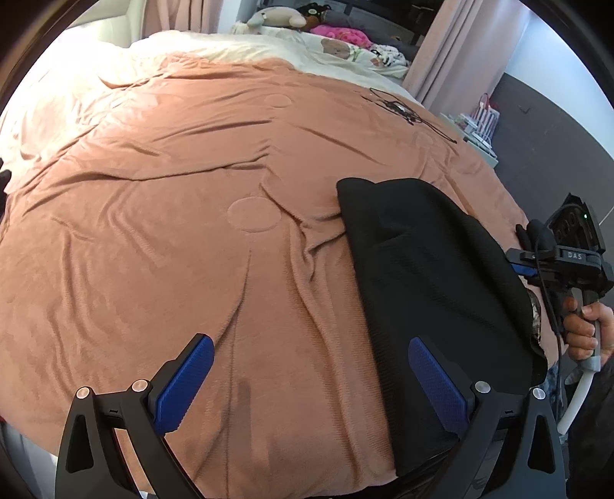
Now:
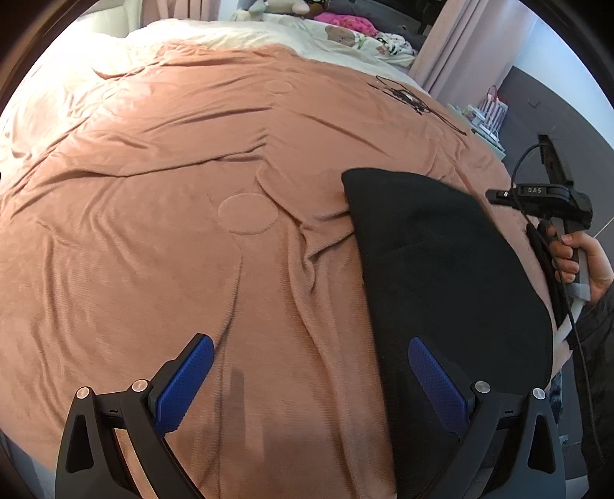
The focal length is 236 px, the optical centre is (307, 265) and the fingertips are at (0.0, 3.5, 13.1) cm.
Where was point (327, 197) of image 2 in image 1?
[323, 200]
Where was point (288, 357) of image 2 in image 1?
[292, 335]
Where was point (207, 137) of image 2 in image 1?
[214, 147]
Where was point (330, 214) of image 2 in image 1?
[326, 215]
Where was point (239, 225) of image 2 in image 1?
[247, 224]
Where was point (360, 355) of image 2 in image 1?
[356, 335]
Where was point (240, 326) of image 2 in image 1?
[249, 308]
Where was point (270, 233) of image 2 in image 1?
[275, 231]
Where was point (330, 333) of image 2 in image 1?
[329, 313]
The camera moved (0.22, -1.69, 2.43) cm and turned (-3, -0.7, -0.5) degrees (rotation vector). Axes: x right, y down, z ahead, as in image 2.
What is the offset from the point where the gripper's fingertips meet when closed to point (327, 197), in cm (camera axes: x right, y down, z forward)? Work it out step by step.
Match in image 1: (323, 200)
Lens distortion: small
With the camera's turn undone = (323, 200) rotated by (3, 0.7, 0.5) degrees = (327, 187)
Shift in y = 187 - 197 = -10 px
Pixels from centre = 187 - 265 = -78 px
Depth = (focal length * move down - pixels from centre * move ahead) / shift = (236 * (-1.69) - (-78) * 2.43) / (-10) = (-398.84 - (-189.54)) / (-10) = -209.3 / (-10) = 20.9 cm
Right of the camera: about 1.8 cm
Down from the camera: about -6.2 cm
Offset = (right, down, depth) - fingertips = (1.8, -6.2, 20.9) - (0.0, 3.5, 13.1) = (1.8, -9.7, 7.8) cm
If I closed now, would that point be between the fingertips? no
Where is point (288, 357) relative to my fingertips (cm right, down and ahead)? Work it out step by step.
Match in image 1: (292, 335)
Lens distortion: too large to triangulate
Estimated depth: about 13.8 cm
Right of the camera: about -1.2 cm
Down from the camera: about 5.7 cm
Offset = (right, down, depth) - fingertips = (-1.2, 5.7, 13.8) - (0.0, 3.5, 13.1) = (-1.2, 2.2, 0.7) cm
If I closed now, would that point be between the fingertips? no
